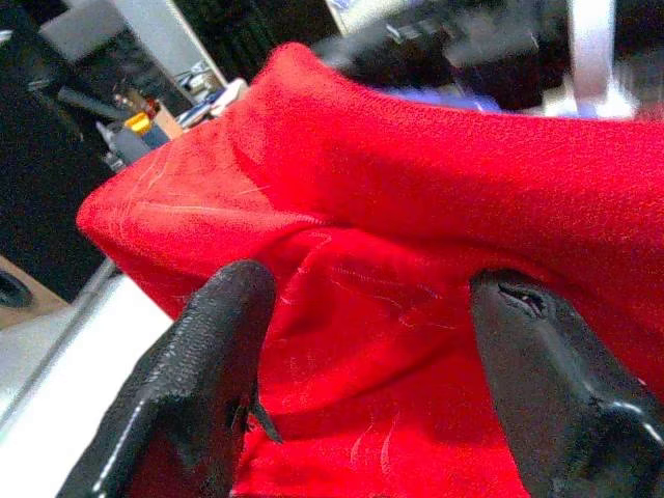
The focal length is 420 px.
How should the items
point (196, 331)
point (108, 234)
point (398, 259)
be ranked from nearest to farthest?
point (196, 331) < point (398, 259) < point (108, 234)

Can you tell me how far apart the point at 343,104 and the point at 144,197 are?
11.6cm

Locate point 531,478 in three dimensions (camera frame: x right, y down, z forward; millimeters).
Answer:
(34, 39, 72)

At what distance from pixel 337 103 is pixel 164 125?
1.018m

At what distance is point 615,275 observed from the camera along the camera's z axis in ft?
0.281

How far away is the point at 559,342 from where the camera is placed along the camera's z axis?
66 millimetres

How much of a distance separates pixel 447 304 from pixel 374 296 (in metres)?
0.022

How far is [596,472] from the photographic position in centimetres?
5.9

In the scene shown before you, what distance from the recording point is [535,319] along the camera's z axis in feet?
0.236

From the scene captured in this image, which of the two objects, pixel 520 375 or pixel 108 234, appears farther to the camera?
pixel 108 234

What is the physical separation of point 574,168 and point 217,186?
0.124 m

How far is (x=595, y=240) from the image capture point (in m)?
0.082

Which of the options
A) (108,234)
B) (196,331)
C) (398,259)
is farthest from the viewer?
(108,234)

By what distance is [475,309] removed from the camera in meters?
0.094

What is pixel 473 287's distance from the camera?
93 mm

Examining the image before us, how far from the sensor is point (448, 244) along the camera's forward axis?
95mm

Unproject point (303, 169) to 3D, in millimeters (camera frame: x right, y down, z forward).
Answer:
(-9, -22, 115)

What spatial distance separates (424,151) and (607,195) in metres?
0.035

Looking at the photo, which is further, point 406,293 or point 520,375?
point 406,293

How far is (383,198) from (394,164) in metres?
0.012

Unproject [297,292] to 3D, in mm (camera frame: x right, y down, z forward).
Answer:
(-13, 13, 134)

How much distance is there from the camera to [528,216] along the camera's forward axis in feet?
0.285
